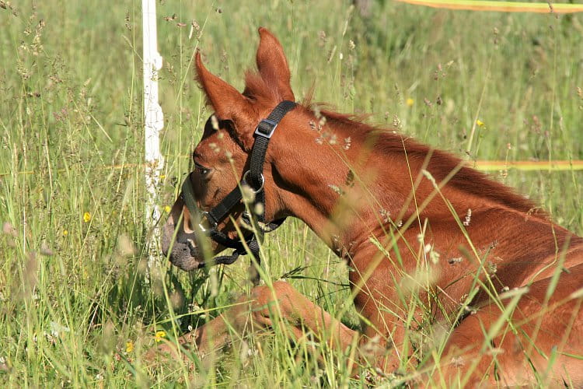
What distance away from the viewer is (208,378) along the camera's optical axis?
4141 mm

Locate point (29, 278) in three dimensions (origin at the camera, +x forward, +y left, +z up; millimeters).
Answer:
(4344, 806, -259)

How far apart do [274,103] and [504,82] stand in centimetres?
874

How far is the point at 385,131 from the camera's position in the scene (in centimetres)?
605

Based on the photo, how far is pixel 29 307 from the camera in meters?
5.23

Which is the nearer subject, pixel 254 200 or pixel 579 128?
pixel 254 200

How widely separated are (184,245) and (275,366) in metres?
1.09

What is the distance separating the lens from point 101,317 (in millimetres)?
6609

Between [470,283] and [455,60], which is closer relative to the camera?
[470,283]

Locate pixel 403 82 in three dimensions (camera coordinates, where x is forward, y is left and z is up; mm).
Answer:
(14039, -1107, 1107)

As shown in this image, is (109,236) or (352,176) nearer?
(352,176)

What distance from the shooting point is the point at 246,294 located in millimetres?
5633

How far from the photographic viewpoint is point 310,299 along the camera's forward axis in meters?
7.15

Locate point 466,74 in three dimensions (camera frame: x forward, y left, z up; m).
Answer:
(13.41, -1.66, 1.14)

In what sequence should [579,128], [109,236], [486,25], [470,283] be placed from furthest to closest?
[486,25] > [579,128] > [109,236] > [470,283]

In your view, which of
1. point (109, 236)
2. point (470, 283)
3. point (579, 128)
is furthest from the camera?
point (579, 128)

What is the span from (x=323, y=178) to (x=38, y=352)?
1.37 meters

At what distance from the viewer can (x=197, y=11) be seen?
1431cm

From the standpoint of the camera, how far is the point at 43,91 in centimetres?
867

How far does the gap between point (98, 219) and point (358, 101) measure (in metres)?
5.89

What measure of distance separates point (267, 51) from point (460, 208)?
3.78 ft

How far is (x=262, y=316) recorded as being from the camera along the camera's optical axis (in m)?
5.88

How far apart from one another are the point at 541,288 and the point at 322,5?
42.0ft
